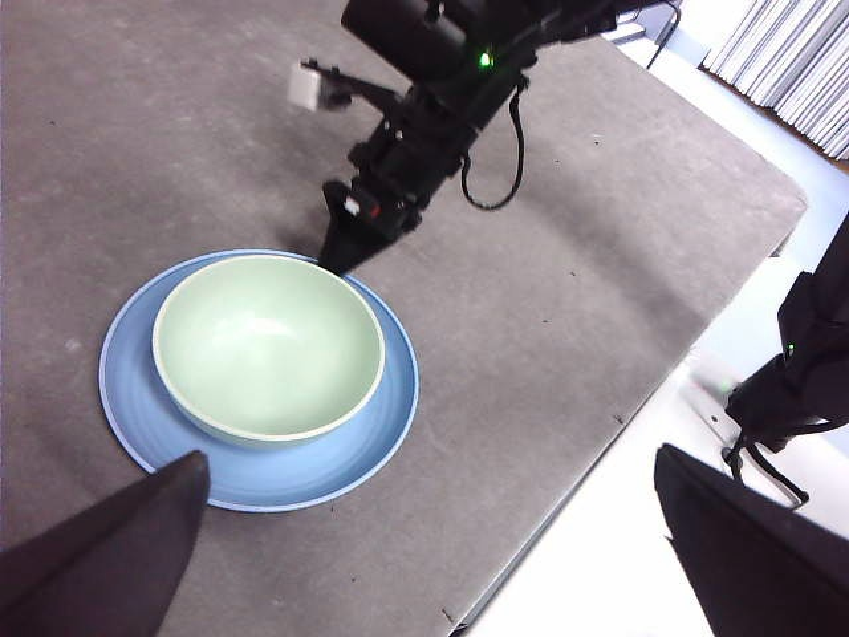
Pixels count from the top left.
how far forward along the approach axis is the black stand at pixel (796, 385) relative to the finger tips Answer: 0.318 metres
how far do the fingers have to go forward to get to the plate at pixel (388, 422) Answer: 0.257 metres
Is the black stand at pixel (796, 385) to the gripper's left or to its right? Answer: right
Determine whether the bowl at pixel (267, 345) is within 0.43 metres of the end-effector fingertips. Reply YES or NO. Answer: YES
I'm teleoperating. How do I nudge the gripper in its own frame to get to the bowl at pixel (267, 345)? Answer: 0.120 metres left; 0.096 metres down; 0.289 metres forward
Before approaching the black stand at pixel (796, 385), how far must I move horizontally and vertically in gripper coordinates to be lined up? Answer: 0.280 metres right; 0.142 metres down
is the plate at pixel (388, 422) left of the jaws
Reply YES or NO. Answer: YES
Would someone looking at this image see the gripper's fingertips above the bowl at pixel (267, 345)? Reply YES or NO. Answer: NO
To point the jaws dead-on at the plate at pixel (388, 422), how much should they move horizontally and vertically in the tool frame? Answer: 0.033 metres left; 0.140 metres down
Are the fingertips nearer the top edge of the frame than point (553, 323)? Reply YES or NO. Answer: NO
